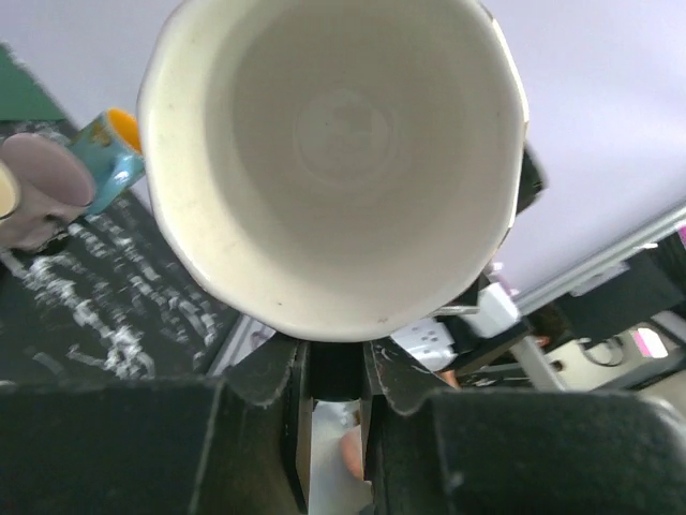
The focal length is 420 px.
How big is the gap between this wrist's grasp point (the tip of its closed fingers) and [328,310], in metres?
0.05

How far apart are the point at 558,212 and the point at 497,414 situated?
0.80 m

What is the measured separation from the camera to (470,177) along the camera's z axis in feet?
0.32

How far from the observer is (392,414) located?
64mm

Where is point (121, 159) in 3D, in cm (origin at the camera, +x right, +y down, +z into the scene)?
(-26.4, -12.1, 49.0)

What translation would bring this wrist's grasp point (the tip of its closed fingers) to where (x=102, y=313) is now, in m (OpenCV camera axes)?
(-0.273, 0.040, 0.322)

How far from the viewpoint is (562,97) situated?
0.67 m

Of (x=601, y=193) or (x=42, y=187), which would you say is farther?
(x=601, y=193)

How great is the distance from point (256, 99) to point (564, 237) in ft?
2.54

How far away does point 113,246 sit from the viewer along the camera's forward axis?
0.55m

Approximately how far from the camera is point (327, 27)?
0.10 metres

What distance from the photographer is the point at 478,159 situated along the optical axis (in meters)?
0.09

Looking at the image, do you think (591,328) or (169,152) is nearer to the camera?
(169,152)

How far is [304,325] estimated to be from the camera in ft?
0.32

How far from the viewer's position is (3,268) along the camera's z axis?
0.40 metres

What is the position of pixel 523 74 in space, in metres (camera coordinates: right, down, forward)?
(0.284, -0.296, 0.657)

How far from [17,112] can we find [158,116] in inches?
24.29

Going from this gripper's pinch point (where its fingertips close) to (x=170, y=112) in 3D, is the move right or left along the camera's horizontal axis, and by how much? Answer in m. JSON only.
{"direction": "left", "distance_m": 0.035}

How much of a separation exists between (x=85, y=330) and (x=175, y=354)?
4.79 inches

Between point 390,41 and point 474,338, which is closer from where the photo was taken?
point 390,41

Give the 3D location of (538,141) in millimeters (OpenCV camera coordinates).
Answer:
(324, -201, 694)

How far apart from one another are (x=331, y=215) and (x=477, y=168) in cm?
4.5

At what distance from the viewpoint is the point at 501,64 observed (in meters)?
0.08

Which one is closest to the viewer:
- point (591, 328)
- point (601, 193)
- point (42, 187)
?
point (42, 187)

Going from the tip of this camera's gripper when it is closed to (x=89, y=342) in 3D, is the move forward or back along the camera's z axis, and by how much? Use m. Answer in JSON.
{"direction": "forward", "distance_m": 0.285}

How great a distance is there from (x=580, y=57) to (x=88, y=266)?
2.506 feet

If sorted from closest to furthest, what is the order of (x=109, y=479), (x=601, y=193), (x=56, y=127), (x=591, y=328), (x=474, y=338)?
1. (x=109, y=479)
2. (x=474, y=338)
3. (x=56, y=127)
4. (x=601, y=193)
5. (x=591, y=328)
